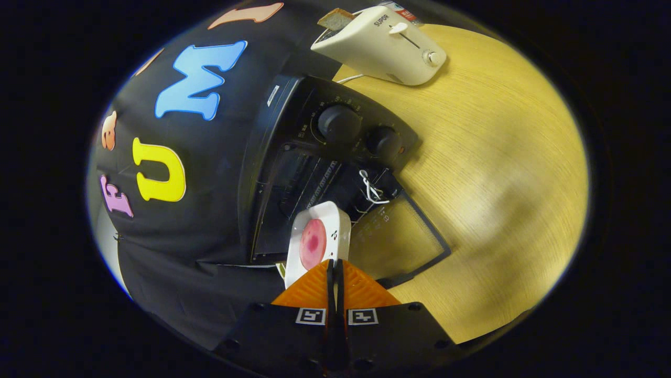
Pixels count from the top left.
Question: Looking at this photo, what's the depth of point x=462, y=254? Tell me briefly.
Answer: Point x=462, y=254 has a depth from the camera of 15 centimetres.

Question: Please determine whether point x=391, y=154 is closer to the camera than point x=423, y=84.
Answer: Yes

Question: How much distance lies between point x=462, y=254 and point x=391, y=154, point to point? Use a full sentence.
Answer: Measured point to point, point x=462, y=254 and point x=391, y=154 are 16 centimetres apart.

Question: What's the distance from my viewpoint to point x=390, y=167? Use a full sentence.
Answer: The distance between the camera and point x=390, y=167 comes out to 22 centimetres.

Question: Let me know whether point x=433, y=294 is farther from the camera than 38 centimetres.
Answer: No

